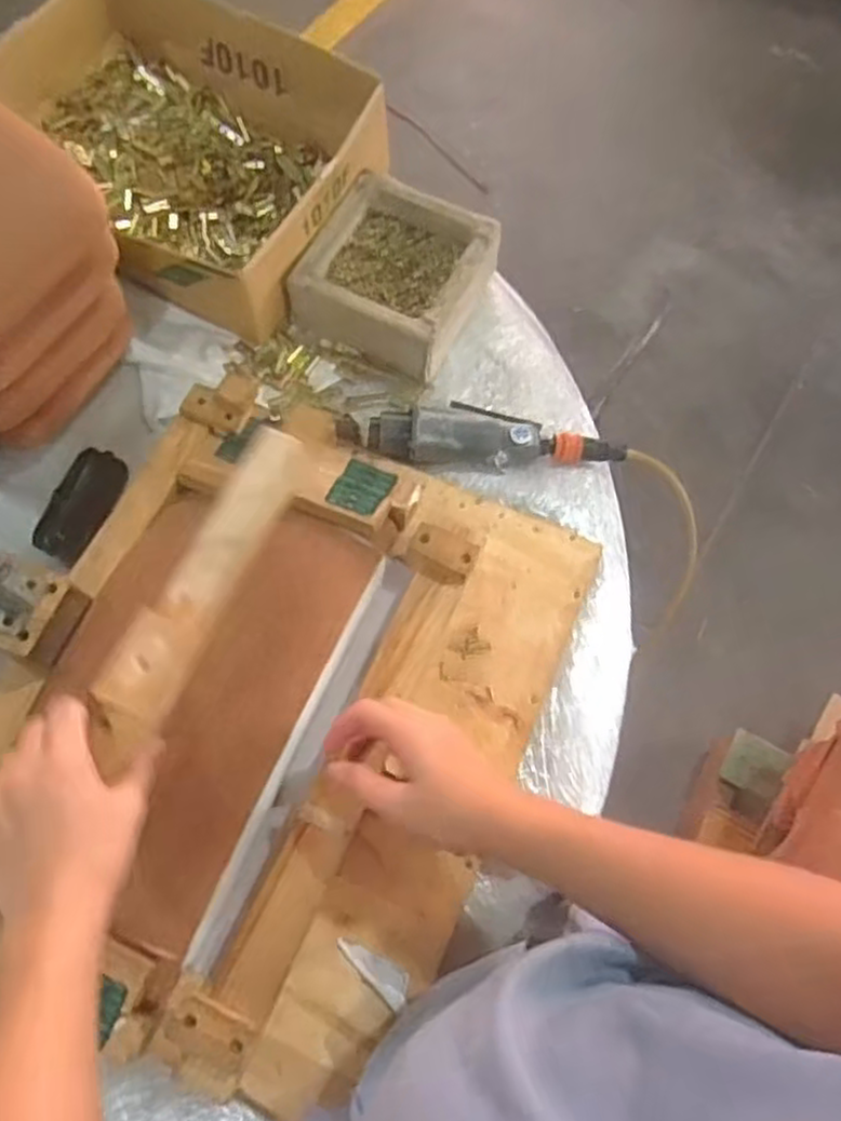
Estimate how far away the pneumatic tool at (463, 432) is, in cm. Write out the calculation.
Edges: (337, 435), (627, 450)
True span parallel to the image plane: about 28.4 cm
Apparent span = sqrt((627 - 337)^2 + (450 - 435)^2) = 290 px
Focal length: about 800 px
Distance = focal length * true span / apparent span = 800 * 28.4 / 290 = 78.3 cm
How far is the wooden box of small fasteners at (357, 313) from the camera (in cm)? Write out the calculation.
Edges: (313, 241), (474, 311)
True span parallel to the image plane: about 18.0 cm
Apparent span = sqrt((474 - 313)^2 + (311 - 241)^2) = 176 px
Distance = focal length * true span / apparent span = 800 * 18.0 / 176 = 81.8 cm
